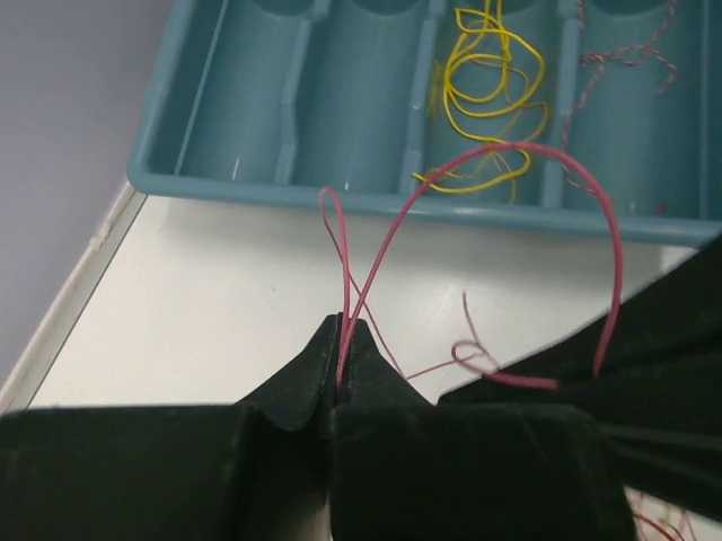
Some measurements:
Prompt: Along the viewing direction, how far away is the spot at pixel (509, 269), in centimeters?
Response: Approximately 41.1 cm.

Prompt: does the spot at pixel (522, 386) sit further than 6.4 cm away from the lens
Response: Yes.

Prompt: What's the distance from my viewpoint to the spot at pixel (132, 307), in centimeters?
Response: Approximately 47.5 cm.

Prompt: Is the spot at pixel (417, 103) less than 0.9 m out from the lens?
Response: Yes.

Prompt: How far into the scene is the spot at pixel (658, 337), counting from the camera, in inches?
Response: Approximately 3.5 in.

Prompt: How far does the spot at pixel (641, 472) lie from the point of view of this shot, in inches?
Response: Approximately 4.2 in.

